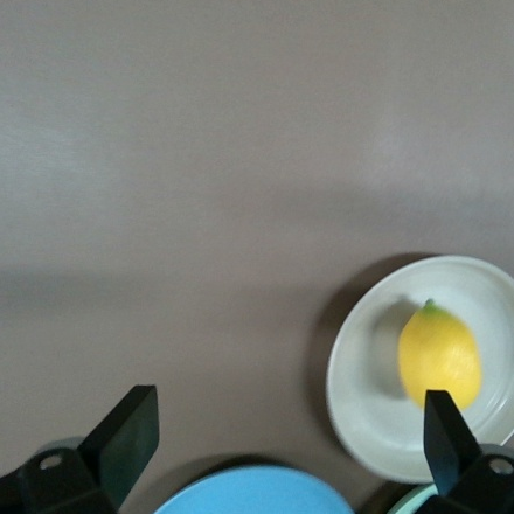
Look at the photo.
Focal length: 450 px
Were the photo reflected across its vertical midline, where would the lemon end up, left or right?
left
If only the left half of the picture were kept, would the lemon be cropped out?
yes
